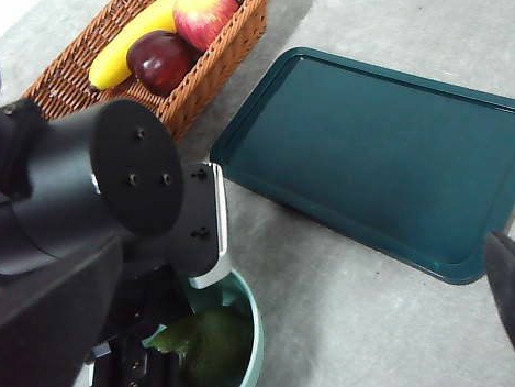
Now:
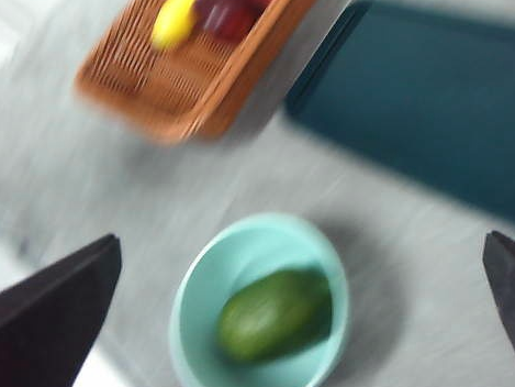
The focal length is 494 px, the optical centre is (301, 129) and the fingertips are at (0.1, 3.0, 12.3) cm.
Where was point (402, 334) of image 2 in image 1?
[313, 368]
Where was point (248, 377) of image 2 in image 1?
out of view
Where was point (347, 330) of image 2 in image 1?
[262, 366]
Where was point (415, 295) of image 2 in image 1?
[324, 331]
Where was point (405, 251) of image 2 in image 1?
[317, 289]
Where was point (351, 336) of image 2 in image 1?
[265, 372]
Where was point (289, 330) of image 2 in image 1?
[209, 377]
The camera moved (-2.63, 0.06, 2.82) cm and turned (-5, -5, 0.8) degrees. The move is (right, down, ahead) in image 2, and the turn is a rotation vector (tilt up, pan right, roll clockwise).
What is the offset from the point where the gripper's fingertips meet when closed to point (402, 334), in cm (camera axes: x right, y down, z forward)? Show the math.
Match in image 1: (313, 368)
Lens distortion: small
Corrected for the turn = (313, 368) rotated by (5, 5, -0.8) degrees = (358, 318)
Disparity in x = 358 - 402 = -44 px
Pixels from centre = 358 - 301 = 57 px
Depth = (focal length × move right - pixels from centre × move ahead) / disparity = (494 × (-2.63) - 57 × 2.82) / (-44) = (-1299.22 - 160.74) / (-44) = -1459.96 / (-44) = 33.2 cm
Right of the camera = (x - centre x) × depth / focal length = (402 - 301) × 33.2 / 494 = 6.8 cm
Down from the camera = (y - centre y) × depth / focal length = (334 - 129) × 33.2 / 494 = 13.8 cm
From the fingertips = (right, down, depth) - fingertips = (6.8, 13.8, 33.2) - (0.1, 3.0, 12.3) = (6.7, 10.8, 20.9) cm
If I closed now, would that point be between the fingertips? no
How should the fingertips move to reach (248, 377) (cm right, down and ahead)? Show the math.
Match in image 1: out of view, so can't triangulate
Depth by eye ≈ 32.6 cm
Right of the camera = (x - centre x) × depth / focal length = (248 - 301) × 32.6 / 494 = -3.5 cm
Down from the camera = (y - centre y) × depth / focal length = (377 - 129) × 32.6 / 494 = 16.4 cm
From the fingertips = (right, down, depth) - fingertips = (-3.5, 16.4, 32.6) - (0.1, 3.0, 12.3) = (-3.6, 13.4, 20.3) cm
If I closed now, would that point be between the fingertips? no
